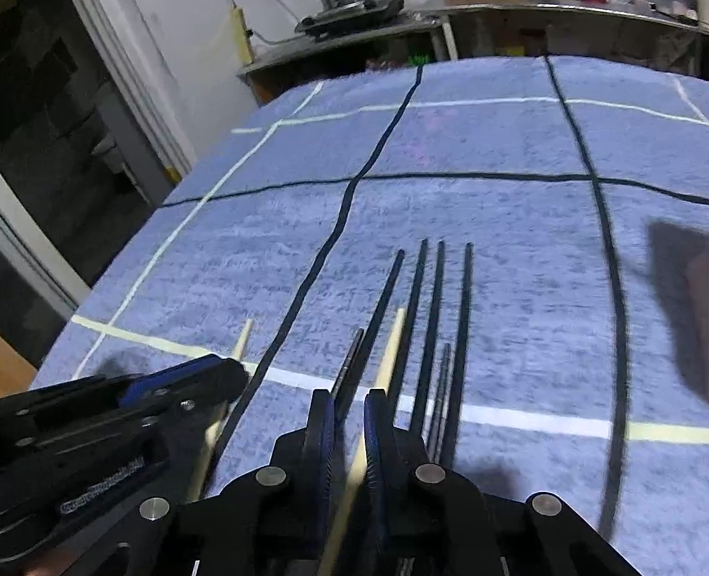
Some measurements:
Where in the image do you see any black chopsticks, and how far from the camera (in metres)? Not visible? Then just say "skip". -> 435,313, 0.170 m
